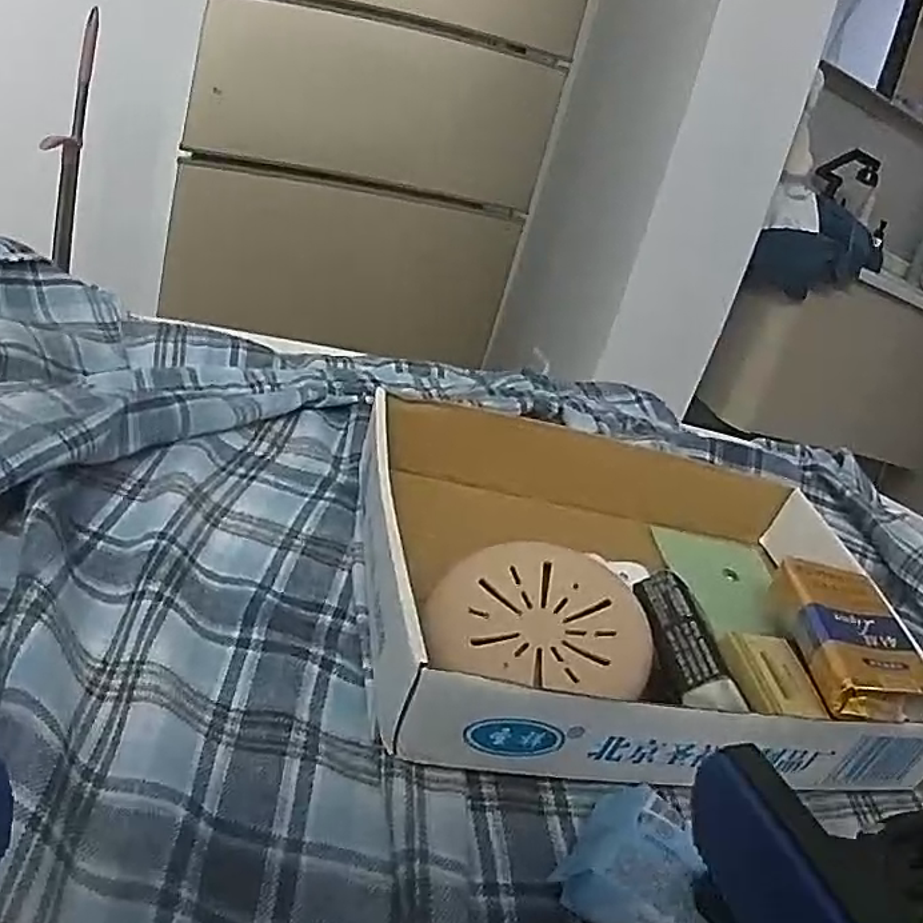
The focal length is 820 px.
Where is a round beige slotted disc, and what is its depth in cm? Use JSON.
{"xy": [536, 614], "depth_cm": 28.1}
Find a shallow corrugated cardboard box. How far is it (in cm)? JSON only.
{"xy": [455, 482], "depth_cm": 39.3}
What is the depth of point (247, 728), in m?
0.24
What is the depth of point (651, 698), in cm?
26.2
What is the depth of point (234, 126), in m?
1.03
